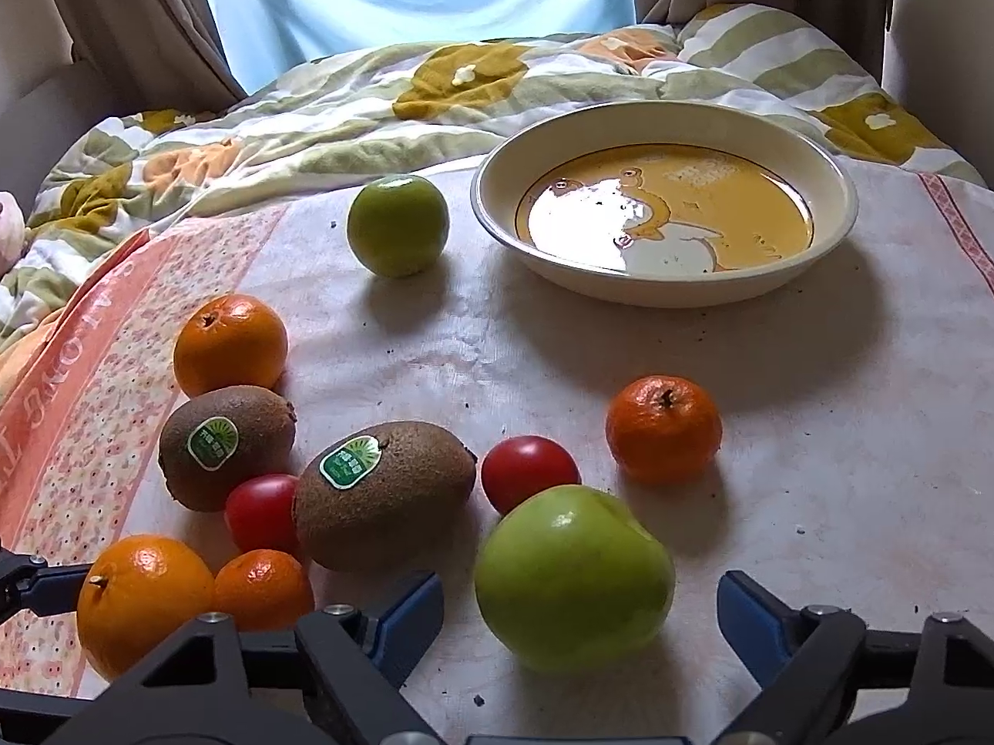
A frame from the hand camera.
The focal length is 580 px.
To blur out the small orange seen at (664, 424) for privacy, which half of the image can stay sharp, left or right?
left
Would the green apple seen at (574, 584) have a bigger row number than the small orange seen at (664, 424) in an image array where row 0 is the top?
yes
